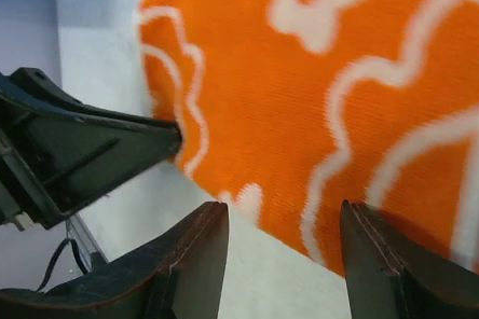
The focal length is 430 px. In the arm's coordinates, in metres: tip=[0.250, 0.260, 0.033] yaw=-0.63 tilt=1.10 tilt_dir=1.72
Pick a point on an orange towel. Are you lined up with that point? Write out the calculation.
Orange towel: pixel (326, 46)
Spot straight below the gripper: (315, 197)
Error right in the image ≈ 0.003 m
Error up in the image ≈ 0.055 m
Image right, in the arm's axes = (cos(yaw), sin(yaw)) = (cos(-0.63), sin(-0.63)) = (0.808, -0.589)
Image up, in the arm's axes = (-sin(yaw), cos(yaw)) = (0.589, 0.808)
Move = error right × image right + error up × image up = 0.003 × (0.808, -0.589) + 0.055 × (0.589, 0.808) = (0.035, 0.043) m
Target = tip + move = (0.250, 0.260) + (0.035, 0.043) = (0.285, 0.303) m
Length of the move = √(0.035² + 0.043²) = 0.055 m
Lined up (within 0.02 m)? 0.055 ≥ 0.02, so no
